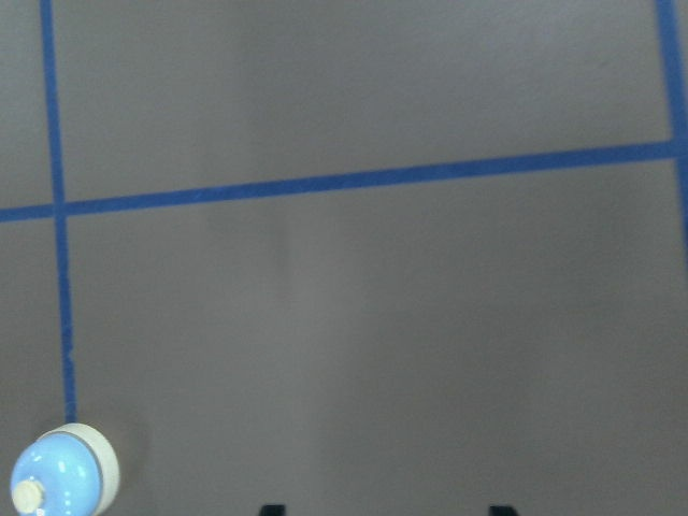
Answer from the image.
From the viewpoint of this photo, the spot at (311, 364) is 12.2 in away.
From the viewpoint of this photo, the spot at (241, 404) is 12.6 in away.
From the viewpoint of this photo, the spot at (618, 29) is 10.8 in away.
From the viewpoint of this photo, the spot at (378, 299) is 11.9 in away.
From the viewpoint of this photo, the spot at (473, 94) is 11.5 in away.
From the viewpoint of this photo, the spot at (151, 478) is 13.1 in away.
